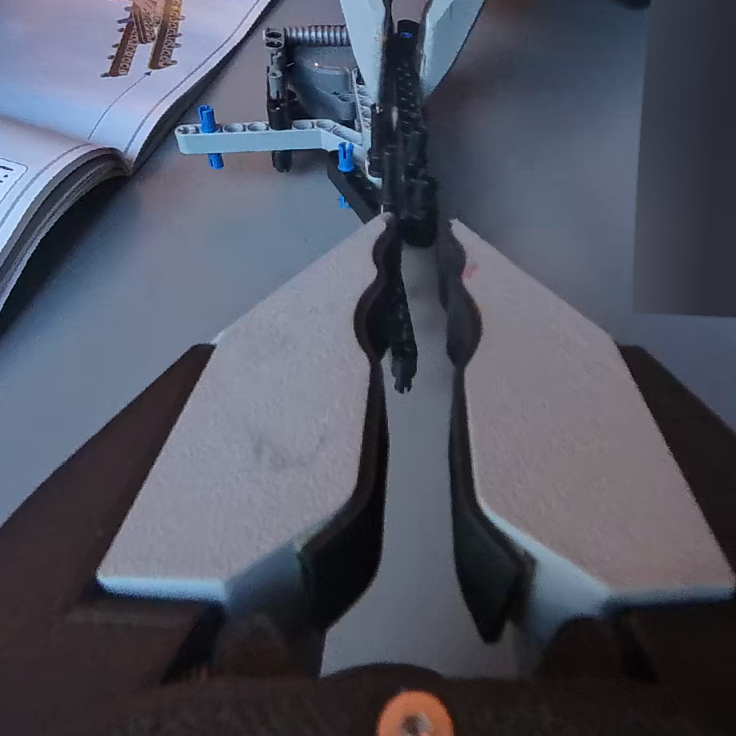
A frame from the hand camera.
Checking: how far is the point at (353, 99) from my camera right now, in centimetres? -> 23.4 centimetres, roughly.
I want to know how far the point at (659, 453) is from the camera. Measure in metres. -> Around 0.078 metres.
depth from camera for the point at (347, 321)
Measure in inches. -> That's 4.0 inches.
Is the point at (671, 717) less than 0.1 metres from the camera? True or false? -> True.
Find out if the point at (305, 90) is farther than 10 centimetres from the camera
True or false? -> True.
